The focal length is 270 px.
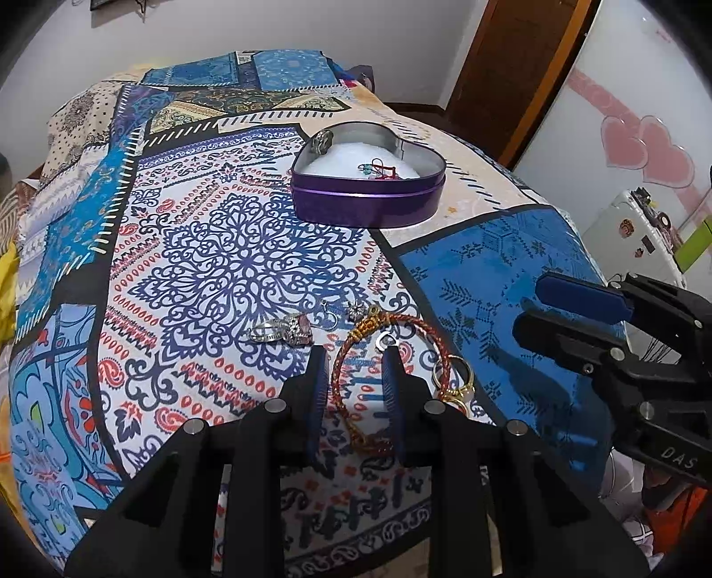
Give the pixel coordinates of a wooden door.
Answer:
(511, 66)

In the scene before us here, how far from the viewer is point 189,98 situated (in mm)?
229

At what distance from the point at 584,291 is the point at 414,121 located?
11.18 inches

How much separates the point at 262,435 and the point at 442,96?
243.7 cm

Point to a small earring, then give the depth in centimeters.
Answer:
(356,308), 13.8 centimeters

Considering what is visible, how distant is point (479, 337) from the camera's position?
133mm

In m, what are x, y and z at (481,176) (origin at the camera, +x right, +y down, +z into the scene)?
(0.114, -0.100, 0.217)

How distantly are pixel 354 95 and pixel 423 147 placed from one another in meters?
0.51

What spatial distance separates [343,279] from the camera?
5.79 inches

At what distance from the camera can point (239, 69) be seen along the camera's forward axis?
48.9 cm

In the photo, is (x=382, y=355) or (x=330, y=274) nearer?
(x=382, y=355)

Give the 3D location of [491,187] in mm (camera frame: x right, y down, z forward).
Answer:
(118, -87, 208)

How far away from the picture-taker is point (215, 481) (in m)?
0.06

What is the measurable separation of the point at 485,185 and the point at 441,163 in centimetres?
7.1

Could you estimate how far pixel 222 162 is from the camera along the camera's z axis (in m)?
0.20

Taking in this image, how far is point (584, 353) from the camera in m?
0.07

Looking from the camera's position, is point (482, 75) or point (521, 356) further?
point (482, 75)

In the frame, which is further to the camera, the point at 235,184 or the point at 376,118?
the point at 376,118

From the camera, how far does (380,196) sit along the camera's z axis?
15.0cm

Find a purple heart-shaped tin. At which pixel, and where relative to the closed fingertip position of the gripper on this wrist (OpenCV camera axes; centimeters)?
(369,202), offset (0.8, -8.3, 2.3)
